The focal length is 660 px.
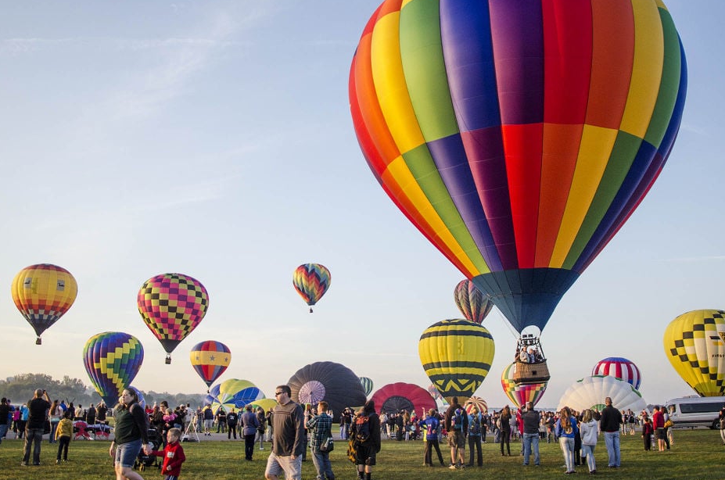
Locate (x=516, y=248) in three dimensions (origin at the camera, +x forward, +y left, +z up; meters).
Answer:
(16.86, -3.92, -0.22)

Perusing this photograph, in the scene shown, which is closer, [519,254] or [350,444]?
[350,444]

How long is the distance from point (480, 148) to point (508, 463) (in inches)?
300

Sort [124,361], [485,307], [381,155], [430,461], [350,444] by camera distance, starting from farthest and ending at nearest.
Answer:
[485,307]
[124,361]
[381,155]
[430,461]
[350,444]

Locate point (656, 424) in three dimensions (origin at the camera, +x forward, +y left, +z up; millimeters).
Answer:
(19148, -8437, -5278)

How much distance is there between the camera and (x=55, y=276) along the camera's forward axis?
3849cm

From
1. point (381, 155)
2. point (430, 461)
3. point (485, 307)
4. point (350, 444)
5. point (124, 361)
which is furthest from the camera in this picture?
point (485, 307)

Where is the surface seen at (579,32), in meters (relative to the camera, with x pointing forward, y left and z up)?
(15.92, -5.26, 5.02)

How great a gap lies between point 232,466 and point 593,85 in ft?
39.8

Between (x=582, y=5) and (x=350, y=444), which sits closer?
(x=350, y=444)

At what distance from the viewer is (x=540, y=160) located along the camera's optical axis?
53.4 feet

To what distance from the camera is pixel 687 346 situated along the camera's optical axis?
34.4m

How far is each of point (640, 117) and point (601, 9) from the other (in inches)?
111

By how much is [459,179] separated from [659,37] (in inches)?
245

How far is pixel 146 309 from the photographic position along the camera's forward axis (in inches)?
1473

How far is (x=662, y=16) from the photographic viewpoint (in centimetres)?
1728

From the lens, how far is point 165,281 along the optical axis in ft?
124

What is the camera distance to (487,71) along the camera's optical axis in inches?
639

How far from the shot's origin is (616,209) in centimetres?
1729

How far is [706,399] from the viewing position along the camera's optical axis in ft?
113

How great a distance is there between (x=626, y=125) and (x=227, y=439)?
19.7 metres

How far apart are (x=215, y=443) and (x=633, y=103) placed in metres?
17.6

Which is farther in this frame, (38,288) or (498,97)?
(38,288)
